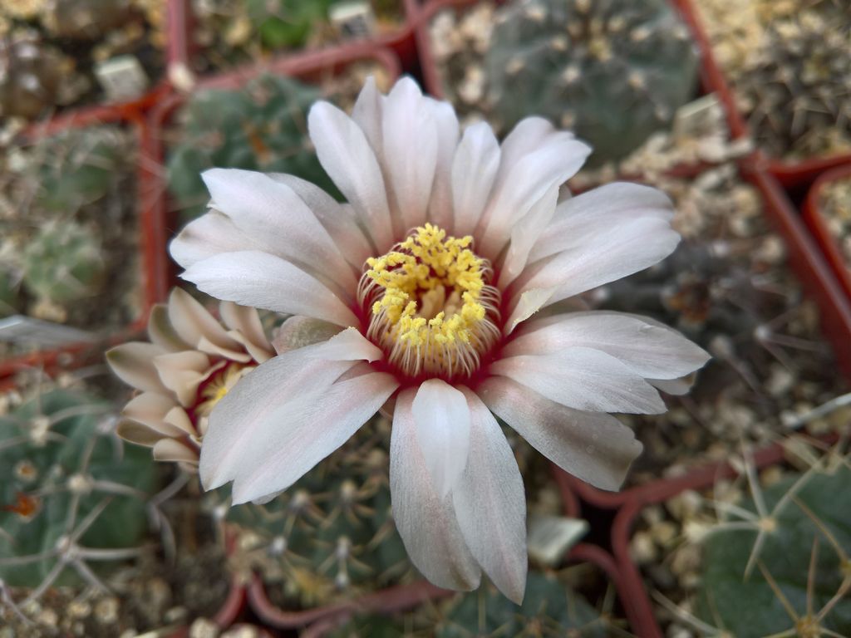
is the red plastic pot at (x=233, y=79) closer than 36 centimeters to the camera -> Yes.
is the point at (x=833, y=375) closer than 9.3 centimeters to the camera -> No.
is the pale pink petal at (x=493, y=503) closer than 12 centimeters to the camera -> Yes.
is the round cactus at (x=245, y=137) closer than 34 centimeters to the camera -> Yes.
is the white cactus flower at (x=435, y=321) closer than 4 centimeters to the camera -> No.
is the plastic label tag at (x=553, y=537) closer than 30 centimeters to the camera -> Yes.
